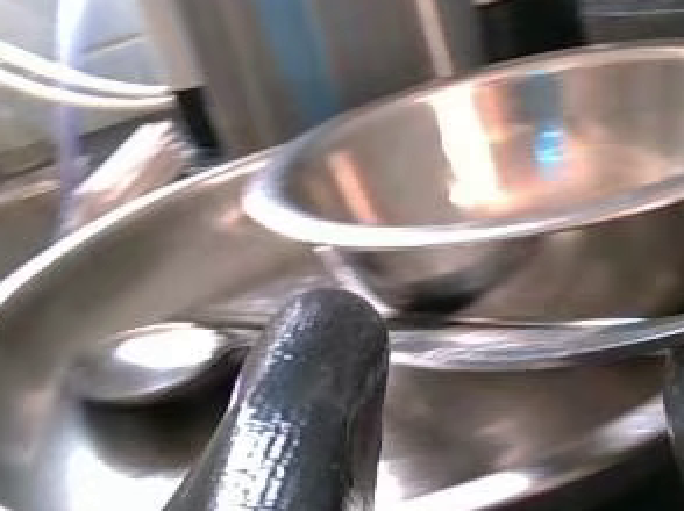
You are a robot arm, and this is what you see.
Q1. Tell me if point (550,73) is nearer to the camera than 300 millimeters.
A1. Yes

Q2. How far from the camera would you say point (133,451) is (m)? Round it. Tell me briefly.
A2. Point (133,451) appears at a camera distance of 0.20 meters.

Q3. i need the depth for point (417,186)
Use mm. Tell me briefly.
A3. Relative to the camera, point (417,186) sits at a depth of 242 millimeters.

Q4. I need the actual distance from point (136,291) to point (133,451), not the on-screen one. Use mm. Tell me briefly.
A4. Straight-line distance, point (136,291) to point (133,451): 69 millimeters.

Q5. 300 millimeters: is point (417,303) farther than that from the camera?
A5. No

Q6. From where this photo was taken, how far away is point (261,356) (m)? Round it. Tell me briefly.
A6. From where the picture was taken, point (261,356) is about 0.08 meters away.

